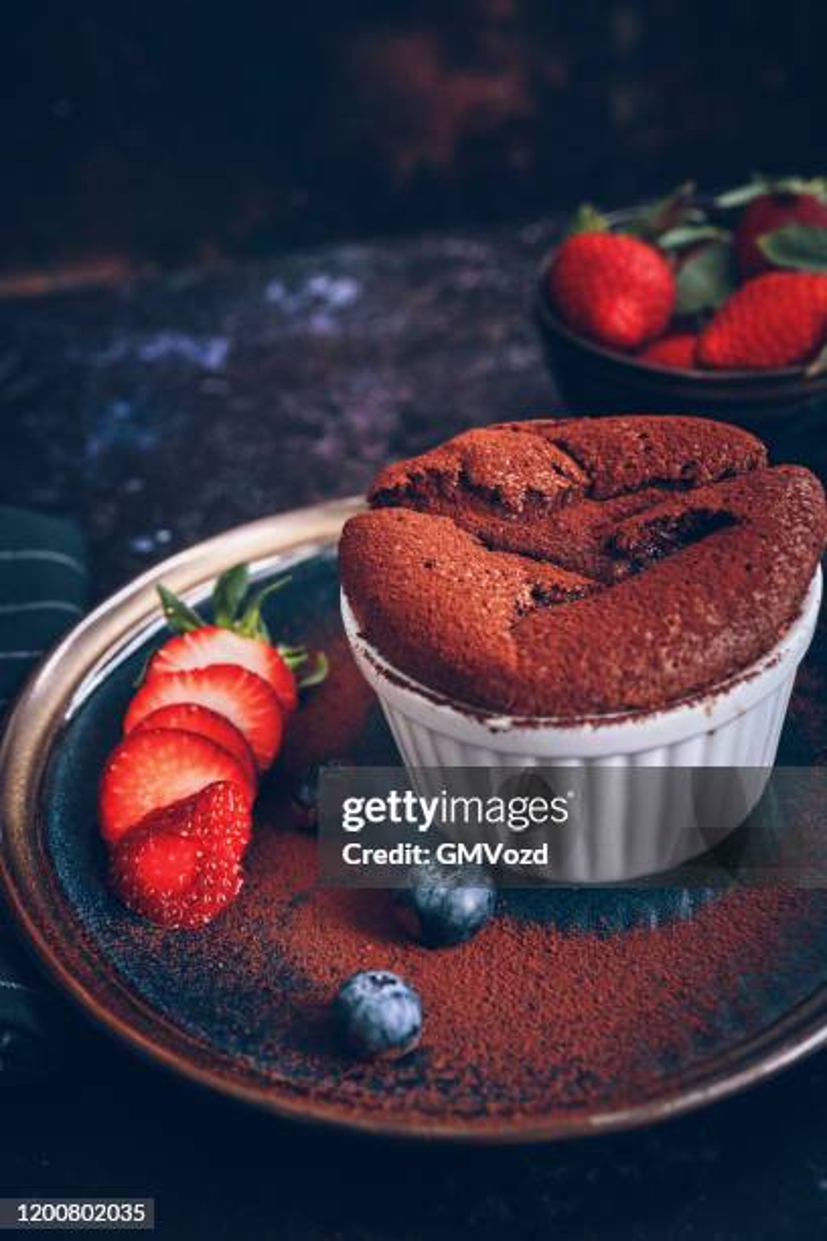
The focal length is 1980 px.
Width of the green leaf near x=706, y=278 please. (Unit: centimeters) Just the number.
2.0
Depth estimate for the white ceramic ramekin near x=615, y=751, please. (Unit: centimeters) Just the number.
36.5
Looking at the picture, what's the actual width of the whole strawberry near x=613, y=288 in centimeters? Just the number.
3.1
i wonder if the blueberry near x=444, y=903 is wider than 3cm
No.
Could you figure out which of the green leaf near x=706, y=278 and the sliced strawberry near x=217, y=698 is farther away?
green leaf
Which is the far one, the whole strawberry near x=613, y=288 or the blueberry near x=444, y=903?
whole strawberry
